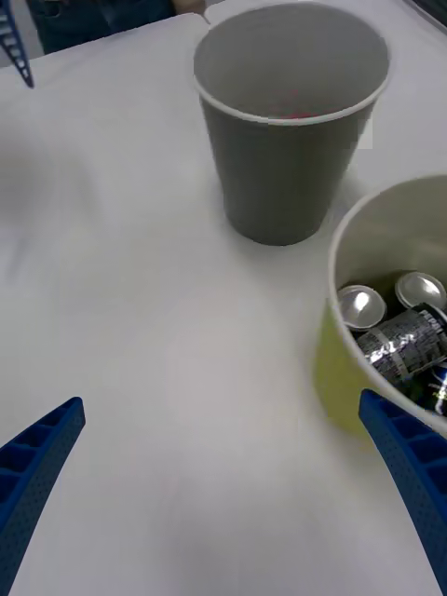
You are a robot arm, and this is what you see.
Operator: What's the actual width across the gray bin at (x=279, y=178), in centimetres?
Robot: 18.7
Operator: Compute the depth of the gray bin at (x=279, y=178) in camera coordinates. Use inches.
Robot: 15.9
